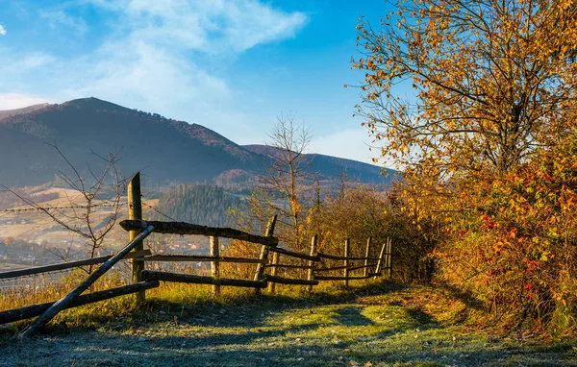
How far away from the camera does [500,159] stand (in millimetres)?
8961

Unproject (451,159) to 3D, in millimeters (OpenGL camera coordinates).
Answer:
(3881, 584, -9484)

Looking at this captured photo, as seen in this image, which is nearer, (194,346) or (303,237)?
(194,346)

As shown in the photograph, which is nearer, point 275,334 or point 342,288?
point 275,334

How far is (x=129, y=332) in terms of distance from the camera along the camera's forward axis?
593cm

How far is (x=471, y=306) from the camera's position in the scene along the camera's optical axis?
8.17m

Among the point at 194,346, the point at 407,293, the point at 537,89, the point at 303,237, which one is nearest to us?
the point at 194,346

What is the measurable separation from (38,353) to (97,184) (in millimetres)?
4404

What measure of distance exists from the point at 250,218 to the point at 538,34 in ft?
48.4

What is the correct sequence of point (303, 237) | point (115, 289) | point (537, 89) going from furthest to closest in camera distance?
point (303, 237) → point (537, 89) → point (115, 289)

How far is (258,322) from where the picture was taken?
7844mm

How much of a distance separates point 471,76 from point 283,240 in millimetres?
13291

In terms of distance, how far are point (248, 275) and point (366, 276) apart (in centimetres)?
658

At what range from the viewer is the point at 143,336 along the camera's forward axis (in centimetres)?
577

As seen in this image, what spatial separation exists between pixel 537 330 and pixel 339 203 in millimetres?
15197

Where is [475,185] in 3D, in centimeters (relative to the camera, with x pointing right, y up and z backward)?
(379, -5, -807)

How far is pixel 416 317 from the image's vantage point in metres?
8.65

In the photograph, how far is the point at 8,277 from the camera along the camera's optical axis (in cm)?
579

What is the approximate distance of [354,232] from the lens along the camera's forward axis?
2106 cm

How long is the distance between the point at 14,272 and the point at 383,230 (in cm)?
1806

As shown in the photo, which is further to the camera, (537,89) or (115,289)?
(537,89)

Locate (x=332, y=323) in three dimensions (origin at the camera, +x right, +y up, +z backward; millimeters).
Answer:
(856, -2737, -7793)

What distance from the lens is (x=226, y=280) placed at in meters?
9.11
